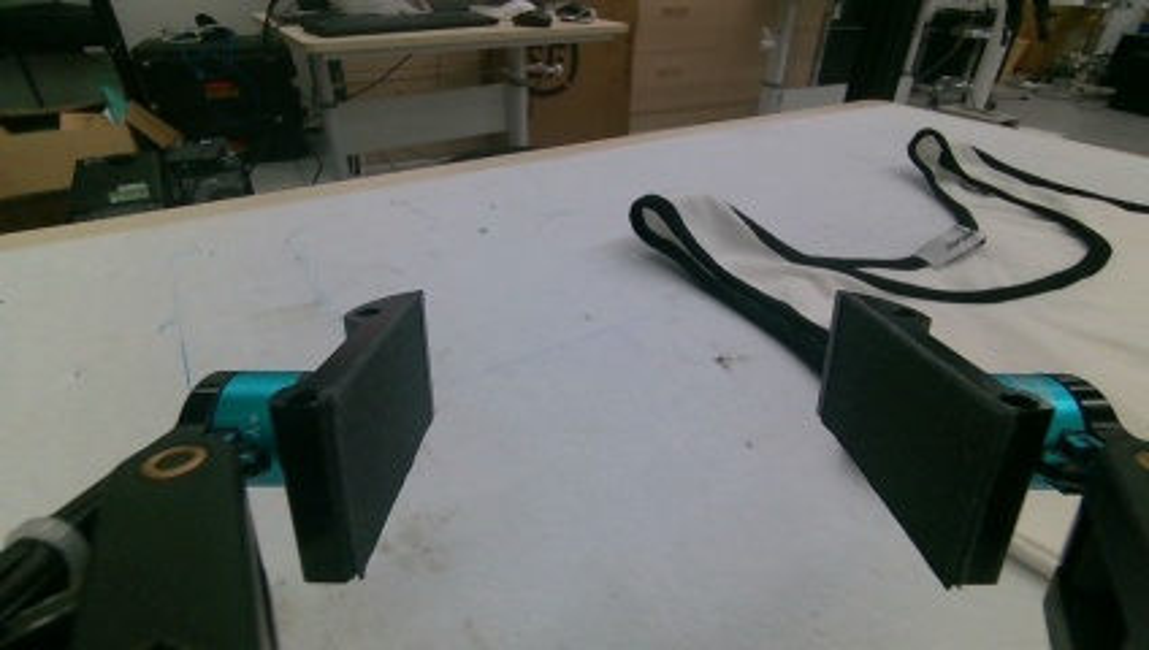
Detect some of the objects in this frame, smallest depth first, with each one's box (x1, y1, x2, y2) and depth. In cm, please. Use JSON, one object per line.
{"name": "white desk", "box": [0, 106, 1149, 650], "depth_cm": 18.0}
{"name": "cardboard box", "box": [0, 106, 182, 233], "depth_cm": 132.4}
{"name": "white desk", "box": [279, 19, 629, 179], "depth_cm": 166.5}
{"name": "wooden drawer cabinet", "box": [631, 0, 829, 133], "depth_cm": 242.4}

